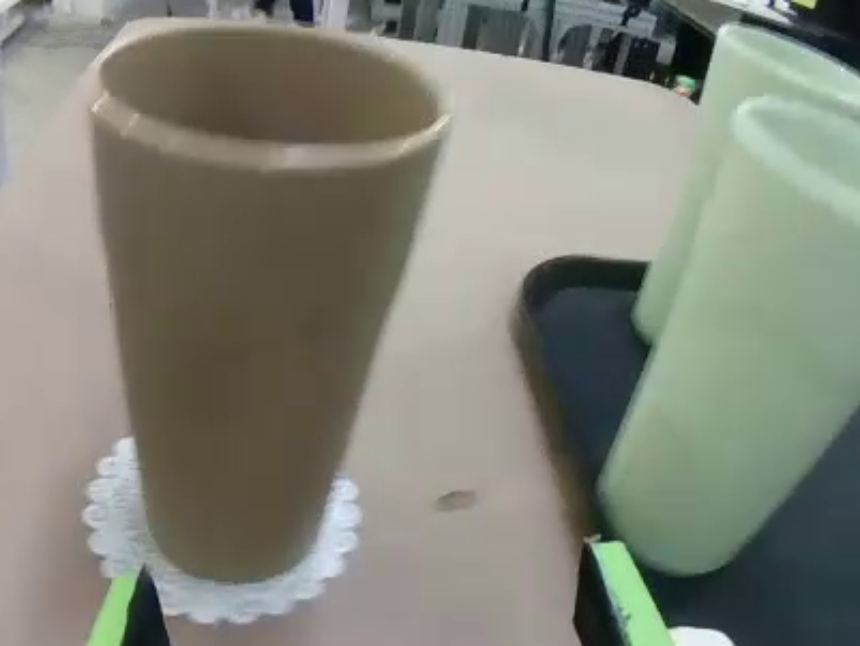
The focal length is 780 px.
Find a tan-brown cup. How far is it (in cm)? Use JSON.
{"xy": [258, 303], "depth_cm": 16.6}
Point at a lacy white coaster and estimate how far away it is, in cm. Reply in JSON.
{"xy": [211, 597], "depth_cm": 24.0}
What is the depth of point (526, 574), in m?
0.267
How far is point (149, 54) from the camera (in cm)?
18.7
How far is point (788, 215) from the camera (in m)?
0.189
